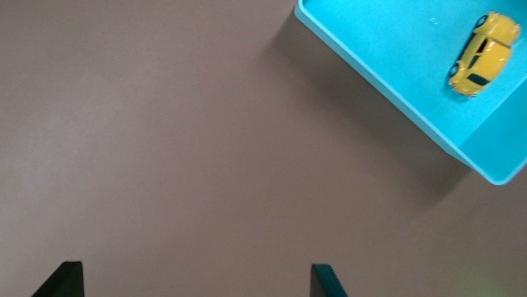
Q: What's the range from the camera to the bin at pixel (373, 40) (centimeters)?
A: It's about 50.8 cm away.
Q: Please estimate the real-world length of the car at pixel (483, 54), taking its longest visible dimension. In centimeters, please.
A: close to 10.7 cm
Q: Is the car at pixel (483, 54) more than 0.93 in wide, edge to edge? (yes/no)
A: Yes.
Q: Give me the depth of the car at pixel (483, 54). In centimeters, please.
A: The depth is 47.7 cm.
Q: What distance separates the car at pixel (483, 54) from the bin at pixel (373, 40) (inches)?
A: Around 5.2 in, point to point.
